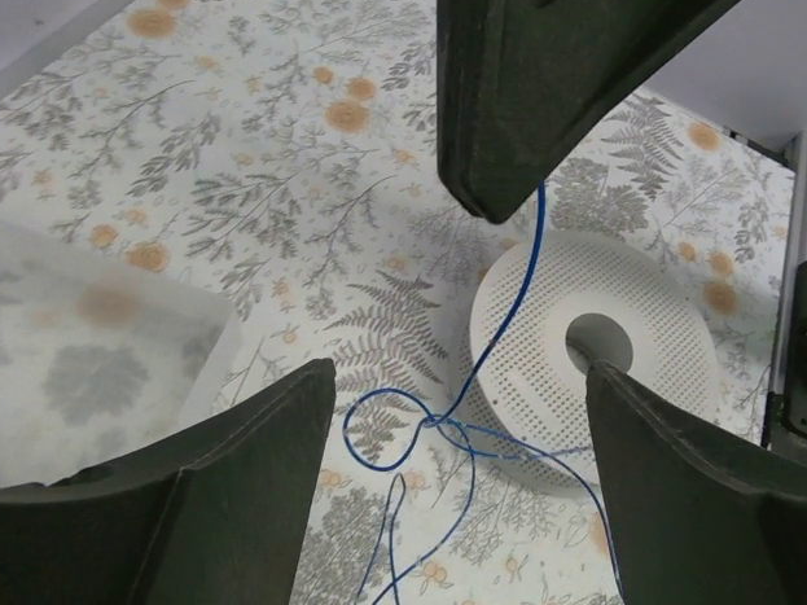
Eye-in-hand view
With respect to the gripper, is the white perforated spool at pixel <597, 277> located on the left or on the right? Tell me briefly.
Right.
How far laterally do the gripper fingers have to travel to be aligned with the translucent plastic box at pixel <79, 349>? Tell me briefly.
Something like 10.6 inches left.
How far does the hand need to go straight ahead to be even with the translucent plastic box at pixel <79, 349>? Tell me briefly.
Roughly 5.4 inches ahead of the tips.
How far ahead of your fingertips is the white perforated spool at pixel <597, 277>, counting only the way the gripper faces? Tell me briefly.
Approximately 8.5 inches.
